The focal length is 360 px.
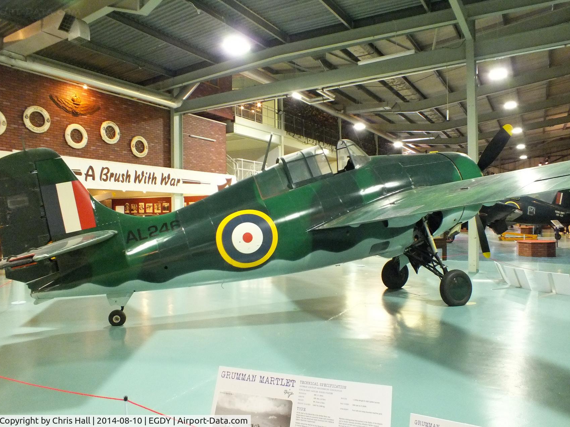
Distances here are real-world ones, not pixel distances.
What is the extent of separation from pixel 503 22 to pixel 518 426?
38.6 feet

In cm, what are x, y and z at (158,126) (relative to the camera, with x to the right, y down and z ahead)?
(-471, -322, 1338)

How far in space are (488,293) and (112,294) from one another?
6129 millimetres

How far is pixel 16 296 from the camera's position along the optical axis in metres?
6.97

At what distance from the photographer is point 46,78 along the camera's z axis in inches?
409

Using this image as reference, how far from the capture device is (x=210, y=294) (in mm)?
6969

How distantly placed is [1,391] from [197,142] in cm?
1247

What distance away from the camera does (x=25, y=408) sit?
2722 millimetres

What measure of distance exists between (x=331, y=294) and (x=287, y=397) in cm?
502

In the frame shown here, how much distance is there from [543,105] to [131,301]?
20313 mm

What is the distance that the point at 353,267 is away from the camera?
399 inches

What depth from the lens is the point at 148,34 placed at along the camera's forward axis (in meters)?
9.12

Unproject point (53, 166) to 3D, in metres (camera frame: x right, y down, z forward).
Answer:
(-2.69, -0.54, 4.20)

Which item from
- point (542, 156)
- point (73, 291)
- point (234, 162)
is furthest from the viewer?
point (542, 156)

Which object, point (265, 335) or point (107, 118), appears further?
point (107, 118)

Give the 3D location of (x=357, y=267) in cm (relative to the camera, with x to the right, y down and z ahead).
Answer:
(206, 153, 1027)

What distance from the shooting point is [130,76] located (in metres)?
11.9

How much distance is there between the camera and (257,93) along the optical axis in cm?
1141

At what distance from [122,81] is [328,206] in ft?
32.0

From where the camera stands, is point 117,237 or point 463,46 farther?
point 463,46

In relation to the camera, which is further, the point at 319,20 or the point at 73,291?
the point at 319,20

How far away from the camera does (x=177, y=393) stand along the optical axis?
2953mm

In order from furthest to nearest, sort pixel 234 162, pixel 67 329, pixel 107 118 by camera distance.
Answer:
pixel 234 162, pixel 107 118, pixel 67 329
